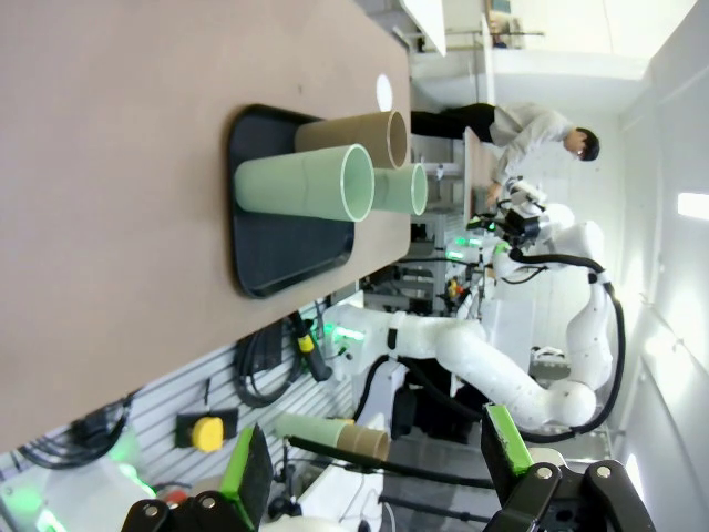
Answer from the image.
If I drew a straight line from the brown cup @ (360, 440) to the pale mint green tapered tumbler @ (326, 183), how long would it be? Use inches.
22.9 inches

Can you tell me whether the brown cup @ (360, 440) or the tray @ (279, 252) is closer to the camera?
the tray

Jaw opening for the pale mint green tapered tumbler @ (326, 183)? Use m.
0.072 metres

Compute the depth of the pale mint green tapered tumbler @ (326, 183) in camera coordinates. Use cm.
41.4 centimetres

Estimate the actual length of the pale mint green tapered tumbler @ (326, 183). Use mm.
171 millimetres

